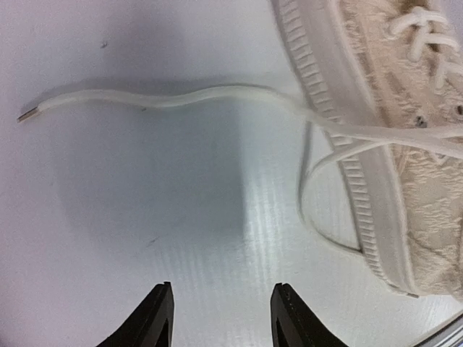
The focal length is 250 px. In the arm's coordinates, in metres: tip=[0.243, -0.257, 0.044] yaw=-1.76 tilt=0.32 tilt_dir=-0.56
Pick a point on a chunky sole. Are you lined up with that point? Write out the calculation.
Chunky sole: at (327, 70)
Spot straight below the gripper: (216, 246)
Gap right in the image ≈ 0.050 m
Gap up in the image ≈ 0.096 m
Image right, in the arm's axes = (cos(yaw), sin(yaw)) = (cos(-1.76), sin(-1.76)) = (-0.188, -0.982)
Image up, in the arm's axes = (-sin(yaw), cos(yaw)) = (0.982, -0.188)
Move = gap right * image right + gap up * image up = 0.050 * (-0.188, -0.982) + 0.096 * (0.982, -0.188) = (0.085, -0.067) m
Goal = tip + move = (0.243, -0.257) + (0.085, -0.067) = (0.328, -0.324) m
Distance to move = sqrt(0.085^2 + (-0.067)^2) = 0.108 m
Lined up (within 0.02 m)? 0.108 >= 0.02, so no
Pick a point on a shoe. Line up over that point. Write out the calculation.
Shoe: at (377, 63)
Spot straight below the gripper: (216, 246)
Gap right in the image ≈ 0.063 m
Gap up in the image ≈ 0.097 m
Image right, in the arm's axes = (cos(yaw), sin(yaw)) = (cos(-1.76), sin(-1.76)) = (-0.188, -0.982)
Image up, in the arm's axes = (-sin(yaw), cos(yaw)) = (0.982, -0.188)
Move = gap right * image right + gap up * image up = 0.063 * (-0.188, -0.982) + 0.097 * (0.982, -0.188) = (0.083, -0.080) m
Goal = tip + move = (0.243, -0.257) + (0.083, -0.080) = (0.326, -0.337) m
Distance to move = sqrt(0.083^2 + (-0.080)^2) = 0.115 m
Lined up to begin with (within 0.02 m)? 0.115 >= 0.02, so no
